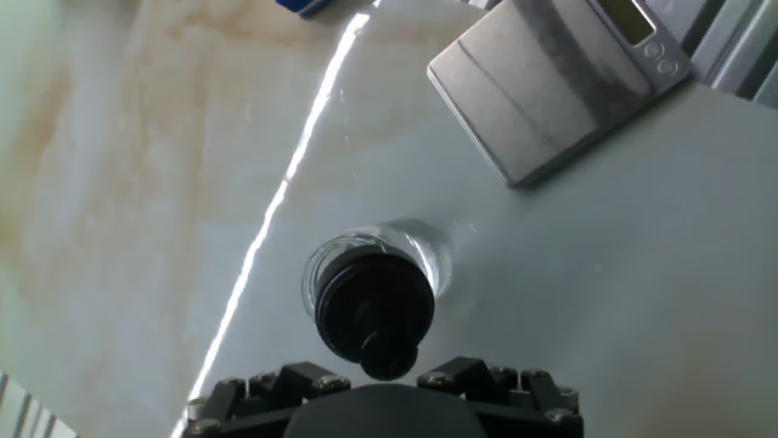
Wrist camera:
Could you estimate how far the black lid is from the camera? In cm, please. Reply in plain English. Looking through the camera, the black lid is about 28.2 cm away.
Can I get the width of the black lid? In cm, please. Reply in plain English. The real width of the black lid is roughly 5.9 cm.
